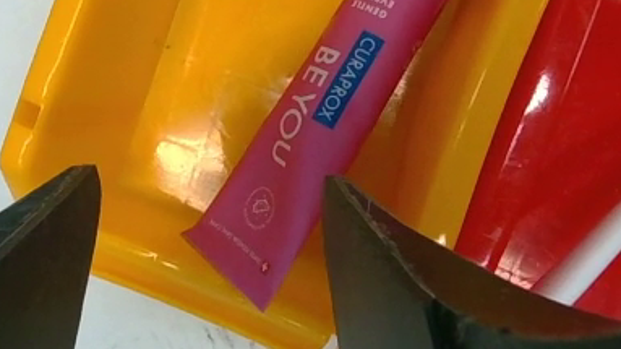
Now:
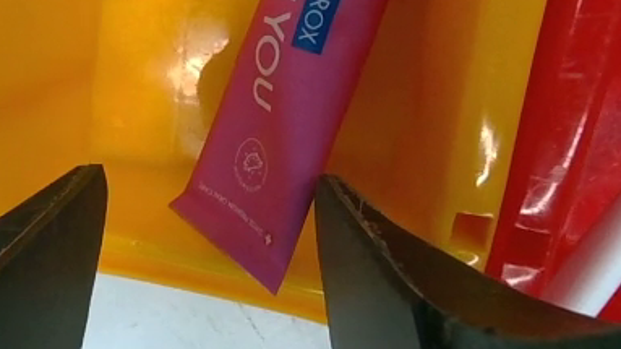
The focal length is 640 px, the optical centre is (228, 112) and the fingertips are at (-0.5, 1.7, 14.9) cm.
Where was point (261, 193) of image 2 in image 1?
[264, 231]
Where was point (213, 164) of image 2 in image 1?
[225, 205]
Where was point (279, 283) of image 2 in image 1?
[267, 304]
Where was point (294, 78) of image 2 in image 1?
[309, 144]
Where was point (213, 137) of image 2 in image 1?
[229, 183]
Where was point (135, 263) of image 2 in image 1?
[138, 275]
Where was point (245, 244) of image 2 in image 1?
[242, 270]
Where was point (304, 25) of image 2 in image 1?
[324, 105]
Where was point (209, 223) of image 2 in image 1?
[214, 251]
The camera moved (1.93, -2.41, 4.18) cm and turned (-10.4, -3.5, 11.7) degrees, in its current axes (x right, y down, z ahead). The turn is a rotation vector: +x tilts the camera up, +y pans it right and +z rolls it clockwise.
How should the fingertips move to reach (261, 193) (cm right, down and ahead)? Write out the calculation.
Match in image 1: (264, 231)
Lens distortion: small
With the camera's turn undone = (264, 231) rotated by (10.4, 3.5, -11.7) degrees = (314, 101)
Parallax in y = 101 - 193 = -92 px
Pixels from centre = 101 - 112 = -11 px
Depth = (focal length · move down - pixels from centre · move ahead) / parallax = (640 · (-2.41) - (-11) · 4.18) / (-92) = (-1542.4 - (-45.98)) / (-92) = -1496.42 / (-92) = 16.3 cm
Right of the camera = (x - centre x) · depth / focal length = (261 - 228) · 16.3 / 640 = 0.8 cm
Down from the camera = (y - centre y) · depth / focal length = (193 - 112) · 16.3 / 640 = 2.1 cm
Offset = (right, down, depth) - fingertips = (0.8, 2.1, 16.3) - (-0.5, 1.7, 14.9) = (1.3, 0.4, 1.4) cm
Is that point where the fingertips would close? maybe
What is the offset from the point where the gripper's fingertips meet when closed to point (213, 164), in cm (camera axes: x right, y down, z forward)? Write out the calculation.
Match in image 1: (225, 205)
Lens distortion: small
With the camera's turn undone = (225, 205) rotated by (10.4, 3.5, -11.7) degrees = (271, 84)
Parallax in y = 84 - 164 = -80 px
Pixels from centre = 84 - 112 = -28 px
Depth = (focal length · move down - pixels from centre · move ahead) / parallax = (640 · (-2.41) - (-28) · 4.18) / (-80) = (-1542.4 - (-117.04)) / (-80) = -1425.36 / (-80) = 17.8 cm
Right of the camera = (x - centre x) · depth / focal length = (213 - 228) · 17.8 / 640 = -0.4 cm
Down from the camera = (y - centre y) · depth / focal length = (164 - 112) · 17.8 / 640 = 1.4 cm
Offset = (right, down, depth) - fingertips = (-0.4, 1.4, 17.8) - (-0.5, 1.7, 14.9) = (0.1, -0.3, 2.9) cm
Is that point where the fingertips would close? no
